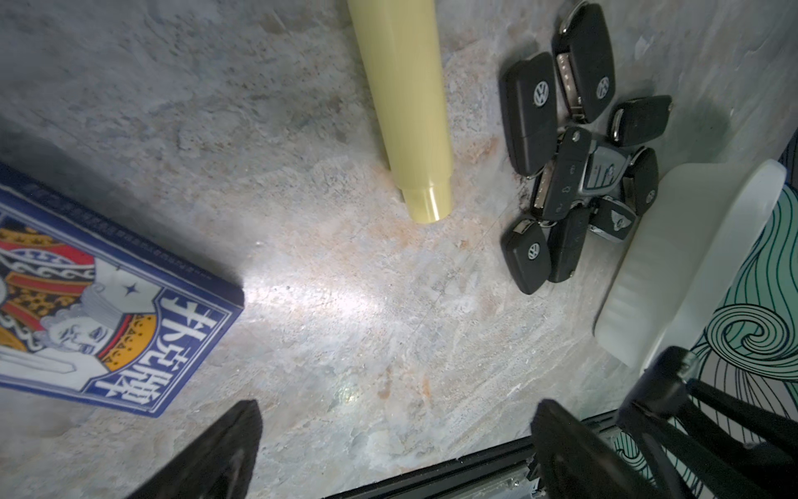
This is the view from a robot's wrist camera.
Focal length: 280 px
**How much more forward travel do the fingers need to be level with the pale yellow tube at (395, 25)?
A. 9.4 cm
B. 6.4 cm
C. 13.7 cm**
B

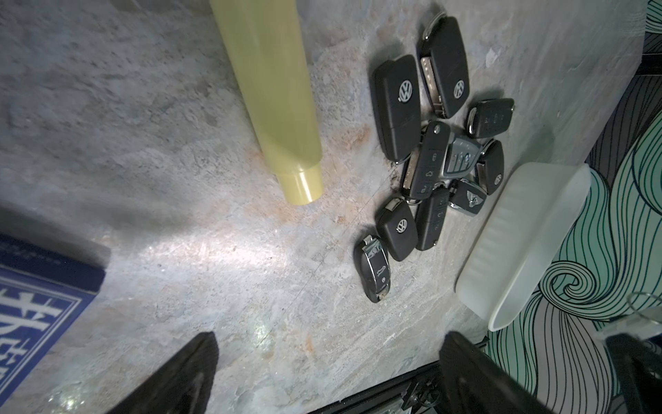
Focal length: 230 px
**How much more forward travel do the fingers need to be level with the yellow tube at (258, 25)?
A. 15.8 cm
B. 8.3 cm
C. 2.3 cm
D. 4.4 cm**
D

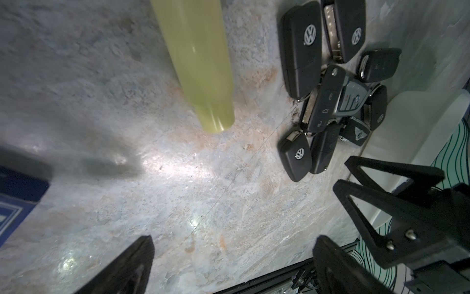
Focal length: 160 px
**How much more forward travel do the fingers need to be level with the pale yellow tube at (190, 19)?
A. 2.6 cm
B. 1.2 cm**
A

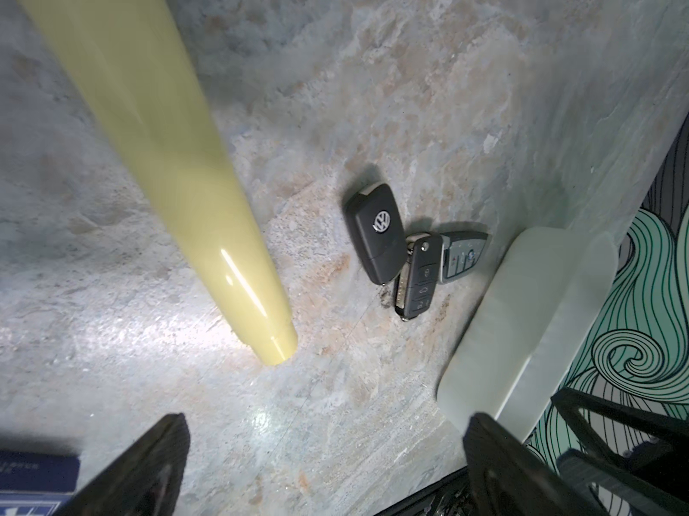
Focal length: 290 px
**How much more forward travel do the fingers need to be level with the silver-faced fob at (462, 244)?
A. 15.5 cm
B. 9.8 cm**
A

